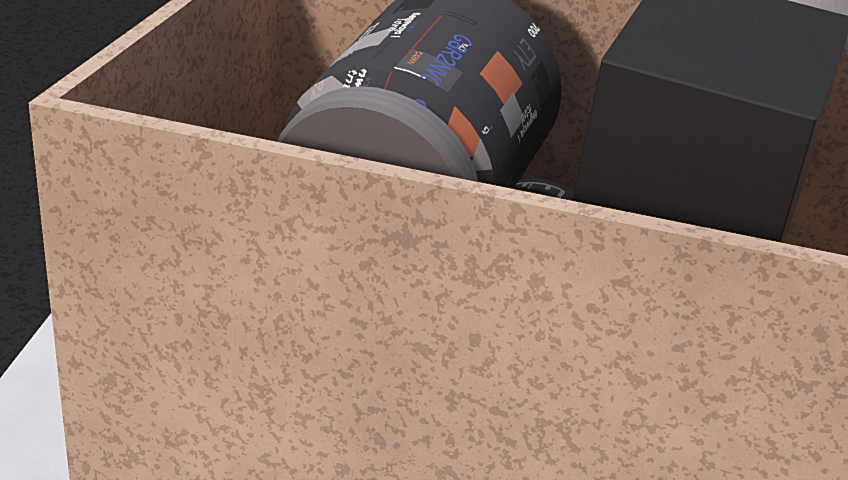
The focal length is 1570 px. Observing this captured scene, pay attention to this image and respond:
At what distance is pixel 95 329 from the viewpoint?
0.589m

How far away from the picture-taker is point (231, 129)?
69.5 cm

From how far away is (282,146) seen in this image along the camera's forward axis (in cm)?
52.6

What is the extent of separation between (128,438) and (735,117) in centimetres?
26.2

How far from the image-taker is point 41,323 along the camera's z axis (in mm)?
2446

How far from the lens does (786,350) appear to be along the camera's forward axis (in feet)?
1.604

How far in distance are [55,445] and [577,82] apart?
0.295 m

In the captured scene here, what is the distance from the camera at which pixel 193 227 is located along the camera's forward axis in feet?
1.801

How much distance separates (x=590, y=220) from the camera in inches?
19.36

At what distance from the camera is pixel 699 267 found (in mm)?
486

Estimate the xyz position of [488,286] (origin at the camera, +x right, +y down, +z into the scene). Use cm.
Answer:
(2.1, 1.5, 51.7)

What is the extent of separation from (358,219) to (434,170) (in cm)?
4.8

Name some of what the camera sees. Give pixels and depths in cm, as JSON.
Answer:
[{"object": "box", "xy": [711, 112], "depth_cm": 53.5}]

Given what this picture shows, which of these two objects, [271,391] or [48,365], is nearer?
[271,391]

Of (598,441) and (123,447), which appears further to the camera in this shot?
(123,447)

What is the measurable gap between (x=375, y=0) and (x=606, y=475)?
0.263 m

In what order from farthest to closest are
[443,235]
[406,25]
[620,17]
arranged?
[620,17], [406,25], [443,235]

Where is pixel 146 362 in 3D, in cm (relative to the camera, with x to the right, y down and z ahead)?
(-10.4, 4.6, 58.8)
